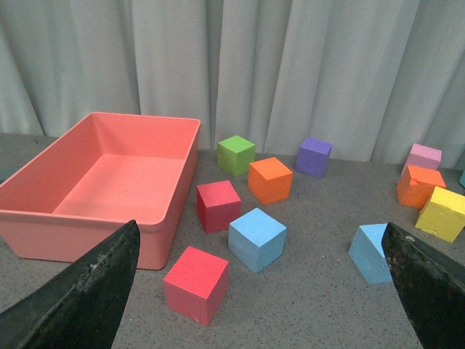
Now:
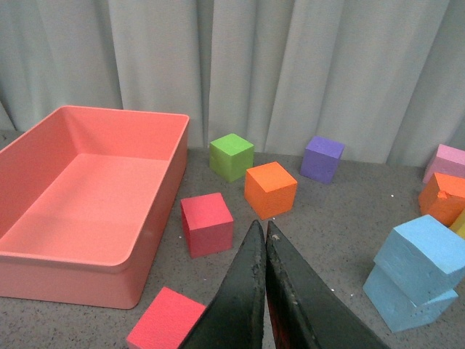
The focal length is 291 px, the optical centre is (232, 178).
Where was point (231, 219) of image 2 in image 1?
[239, 199]
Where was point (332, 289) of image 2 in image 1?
[323, 256]
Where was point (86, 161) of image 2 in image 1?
[110, 160]
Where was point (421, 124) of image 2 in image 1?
[398, 126]
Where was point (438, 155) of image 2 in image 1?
[412, 152]
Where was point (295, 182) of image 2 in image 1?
[291, 172]
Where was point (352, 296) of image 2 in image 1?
[338, 260]
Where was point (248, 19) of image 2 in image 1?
[249, 40]
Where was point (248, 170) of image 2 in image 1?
[251, 163]
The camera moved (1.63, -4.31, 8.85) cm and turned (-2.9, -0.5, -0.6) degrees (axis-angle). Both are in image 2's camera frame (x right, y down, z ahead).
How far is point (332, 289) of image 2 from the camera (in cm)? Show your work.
Match in image 1: (323, 256)
Lens distortion: small
With the camera's turn undone = (323, 256) rotated by (2.9, 0.5, 0.6) degrees = (324, 242)
Parallax in y = 242 - 289 = -47 px
Pixels from centre = 242 - 178 = 64 px
Depth = (focal length * move down - pixels from centre * move ahead) / parallax = (291 * (-4.31) - 64 * 8.85) / (-47) = (-1254.21 - 566.4) / (-47) = -1820.61 / (-47) = 38.7 cm
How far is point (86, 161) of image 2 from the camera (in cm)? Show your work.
Match in image 1: (110, 160)
Lens distortion: small
With the camera's turn undone = (110, 160) rotated by (2.9, 0.5, 0.6) degrees = (113, 144)
Parallax in x = 113 - 86 = 27 px
Pixels from centre = 113 - 232 = -119 px
Depth = (focal length * move right - pixels from centre * move ahead) / parallax = (291 * 1.63 - (-119) * 8.85) / 27 = (474.33 - (-1053.15)) / 27 = 1527.48 / 27 = 56.6 cm
